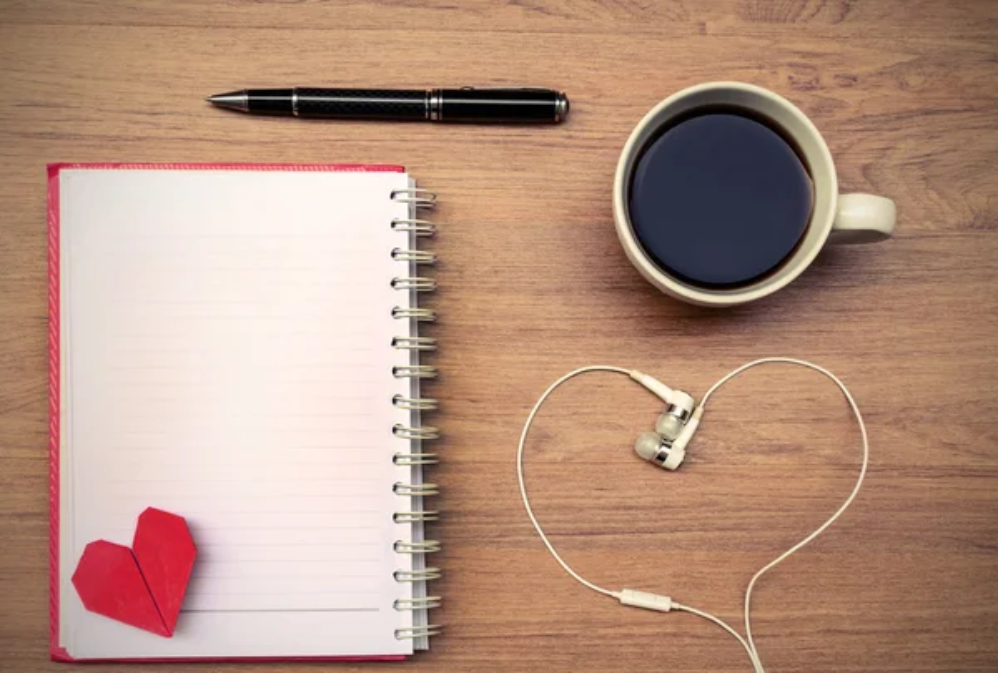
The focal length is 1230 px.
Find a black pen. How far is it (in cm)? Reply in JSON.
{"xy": [401, 103], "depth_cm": 50.9}
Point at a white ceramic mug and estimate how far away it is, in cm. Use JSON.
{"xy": [817, 162], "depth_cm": 47.3}
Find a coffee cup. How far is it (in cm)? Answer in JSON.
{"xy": [711, 218], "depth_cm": 48.1}
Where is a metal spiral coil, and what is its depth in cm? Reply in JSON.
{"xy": [415, 407], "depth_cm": 50.1}
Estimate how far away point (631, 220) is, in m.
0.479
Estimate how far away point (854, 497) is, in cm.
51.4
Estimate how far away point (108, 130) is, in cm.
51.3
